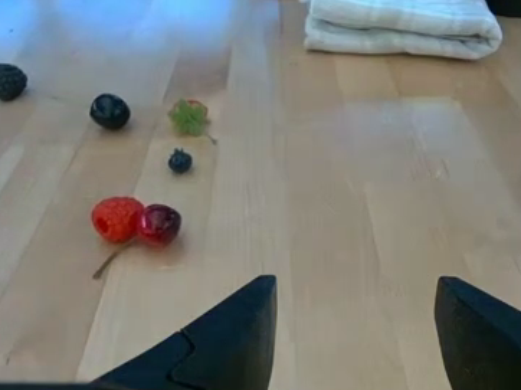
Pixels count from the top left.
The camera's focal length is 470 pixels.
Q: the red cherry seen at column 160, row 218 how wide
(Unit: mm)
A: It measures about 21 mm.
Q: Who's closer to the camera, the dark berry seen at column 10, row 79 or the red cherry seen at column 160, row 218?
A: That would be the red cherry.
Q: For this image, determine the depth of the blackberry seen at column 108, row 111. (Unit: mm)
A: Roughly 315 mm from the viewpoint.
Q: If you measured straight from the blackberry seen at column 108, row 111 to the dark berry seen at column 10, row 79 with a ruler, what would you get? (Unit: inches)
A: Somewhere around 3.8 in.
